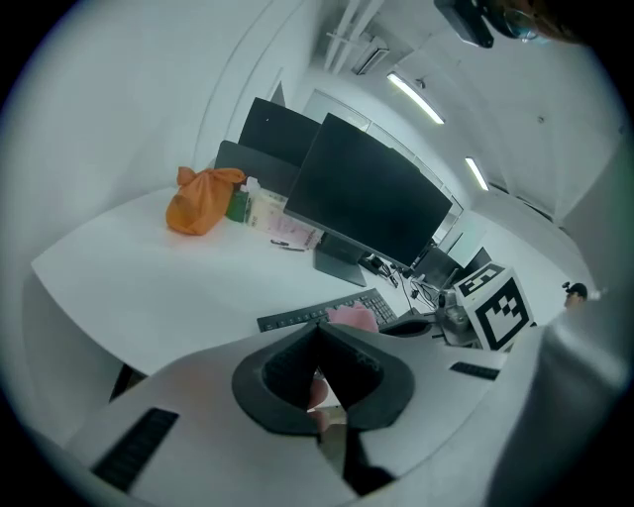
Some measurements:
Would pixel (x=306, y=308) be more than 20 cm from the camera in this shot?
Yep.
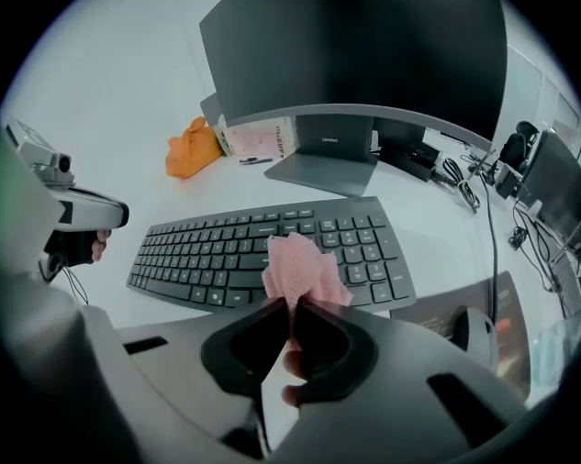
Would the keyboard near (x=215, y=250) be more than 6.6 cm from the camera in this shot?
Yep.
